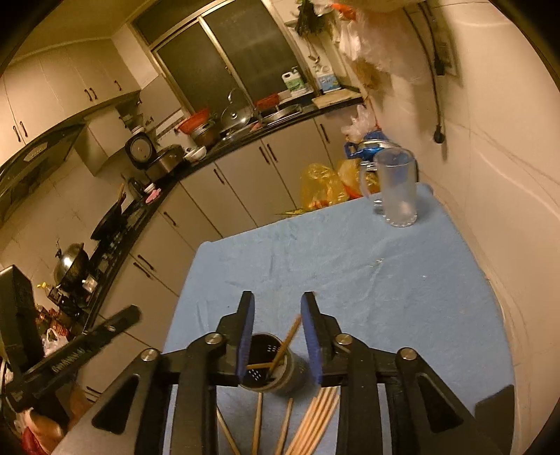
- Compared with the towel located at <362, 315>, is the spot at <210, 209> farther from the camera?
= Yep
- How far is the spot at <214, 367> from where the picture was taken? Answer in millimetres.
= 70
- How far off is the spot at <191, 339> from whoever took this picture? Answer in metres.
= 0.429
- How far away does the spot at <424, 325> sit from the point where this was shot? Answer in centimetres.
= 25.5
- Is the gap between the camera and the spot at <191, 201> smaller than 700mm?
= Nope
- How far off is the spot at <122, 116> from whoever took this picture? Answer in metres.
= 1.321
